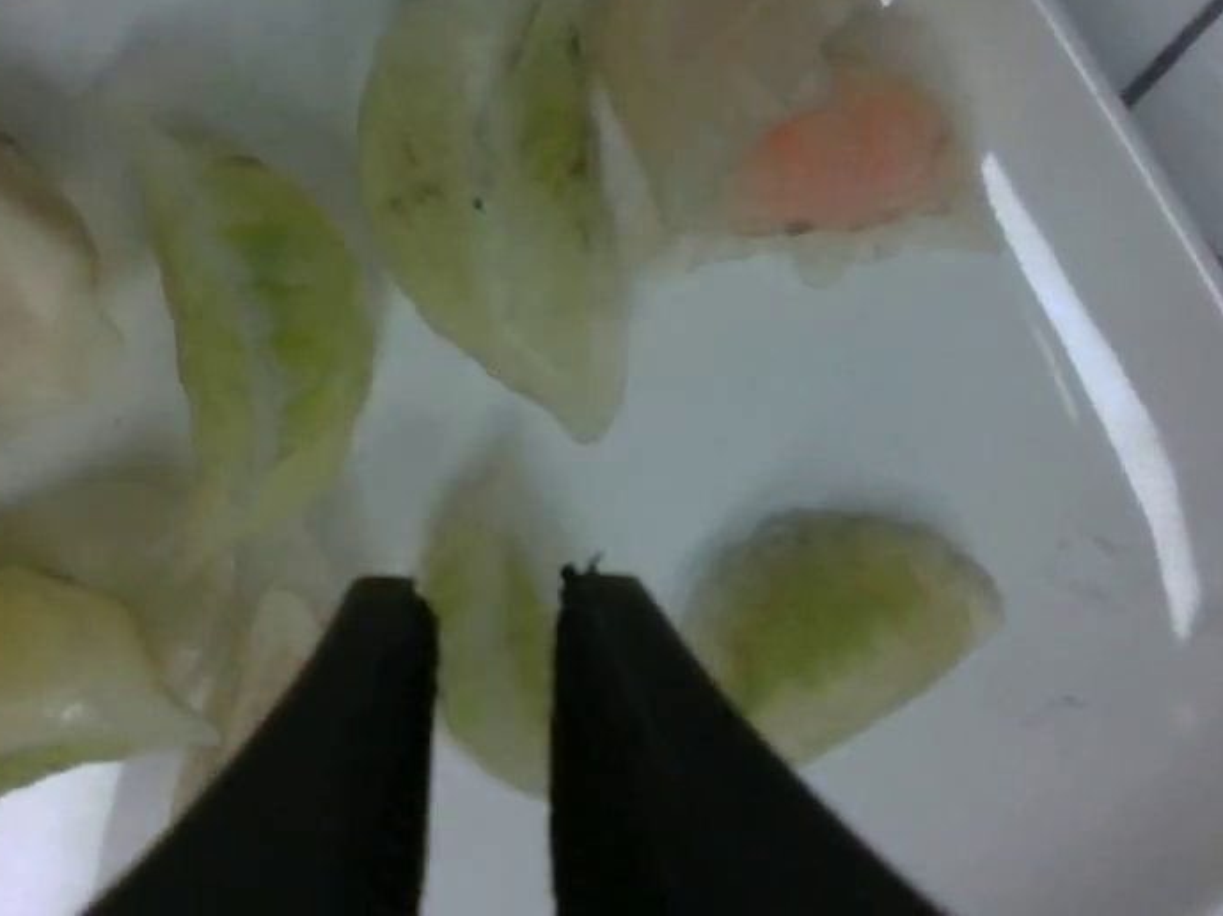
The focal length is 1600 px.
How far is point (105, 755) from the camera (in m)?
0.176
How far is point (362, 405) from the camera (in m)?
0.187
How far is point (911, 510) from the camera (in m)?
0.209
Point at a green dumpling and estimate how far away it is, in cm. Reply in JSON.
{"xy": [485, 668], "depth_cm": 19.8}
